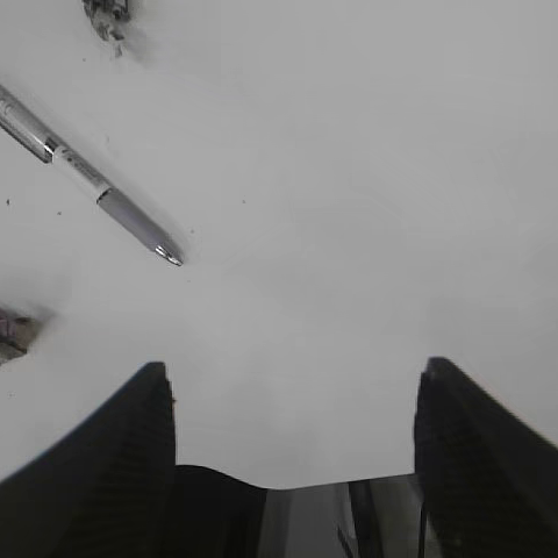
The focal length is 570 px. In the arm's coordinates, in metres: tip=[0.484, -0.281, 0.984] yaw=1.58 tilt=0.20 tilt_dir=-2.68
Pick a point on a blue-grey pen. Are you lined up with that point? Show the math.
Blue-grey pen: at (1, 105)
Going straight down, the gripper lands at: (316, 216)
Error right in the picture ≈ -0.166 m
Error up in the picture ≈ 0.058 m
Picture right, in the arm's axes = (cos(yaw), sin(yaw)) = (cos(1.58), sin(1.58)) = (-0.009, 1.000)
Picture up, in the arm's axes = (-sin(yaw), cos(yaw)) = (-1.000, -0.009)
Move = error right × picture right + error up × picture up = -0.166 × (-0.009, 1.000) + 0.058 × (-1.000, -0.009) = (-0.057, -0.167) m
Goal = tip + move = (0.484, -0.281) + (-0.057, -0.167) = (0.427, -0.448) m
Length of the move = √((-0.057)² + (-0.167)²) = 0.176 m
Lined up (within 0.02 m)? 0.176 ≥ 0.02, so no
